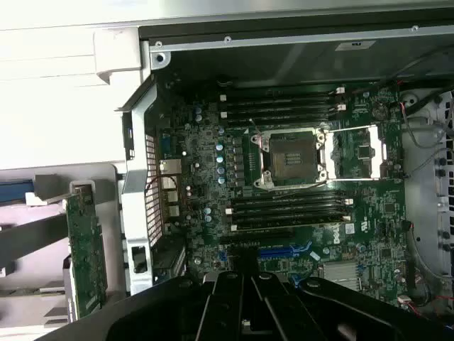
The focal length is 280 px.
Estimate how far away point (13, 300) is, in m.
0.365
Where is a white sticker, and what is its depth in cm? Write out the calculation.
Pixel: (362, 45)
Edge pixels: (337, 46), (372, 44)
Size in pixels = sqrt((372 - 337)**2 + (46 - 44)**2) = 35 px
Actual size ~ 3.1 cm
Depth = focal length * actual size / size in pixels = 280 * 3.1 / 35 = 24.8 cm
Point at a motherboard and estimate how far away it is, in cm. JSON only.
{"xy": [289, 175], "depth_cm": 35.2}
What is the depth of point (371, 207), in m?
0.356
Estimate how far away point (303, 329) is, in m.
0.072
